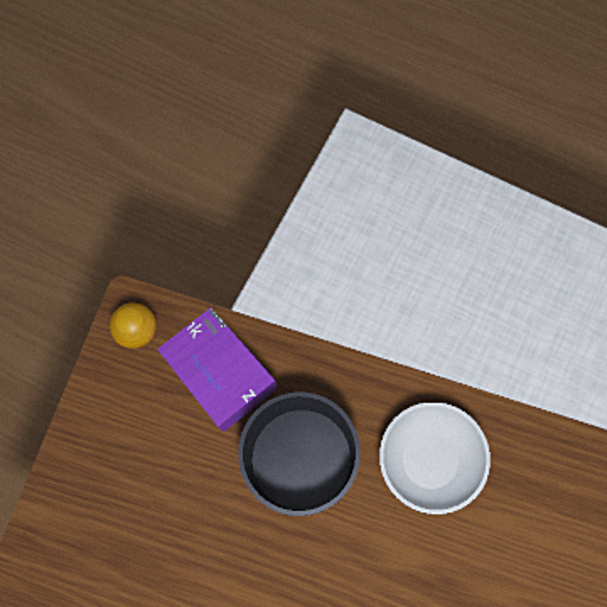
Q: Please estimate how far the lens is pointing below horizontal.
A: approximately 74°
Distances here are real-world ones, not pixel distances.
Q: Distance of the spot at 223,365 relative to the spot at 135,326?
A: approximately 8.1 cm
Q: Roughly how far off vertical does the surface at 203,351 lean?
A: approximately 69°
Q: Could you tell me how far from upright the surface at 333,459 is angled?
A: approximately 90°
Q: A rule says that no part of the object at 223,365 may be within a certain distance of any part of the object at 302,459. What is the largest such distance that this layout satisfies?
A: approximately 1.4 cm
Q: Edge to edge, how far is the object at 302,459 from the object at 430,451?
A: approximately 1.8 cm
